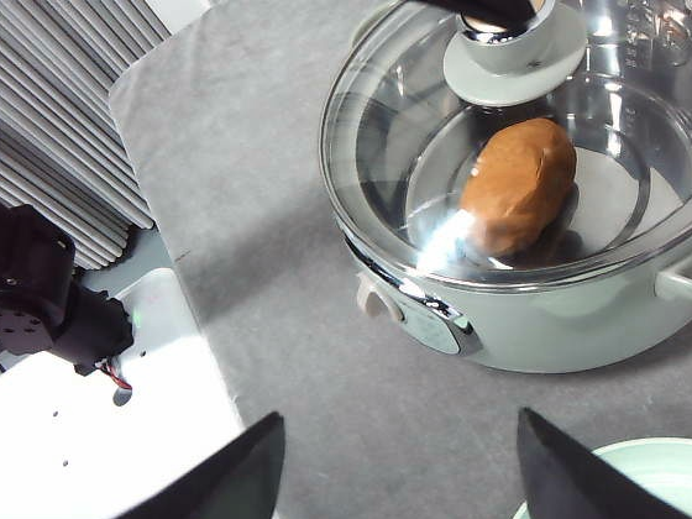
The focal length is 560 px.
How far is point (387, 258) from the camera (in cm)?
29.5
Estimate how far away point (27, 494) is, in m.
0.464
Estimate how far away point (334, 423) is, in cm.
40.5
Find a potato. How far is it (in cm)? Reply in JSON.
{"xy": [518, 185], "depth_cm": 32.0}
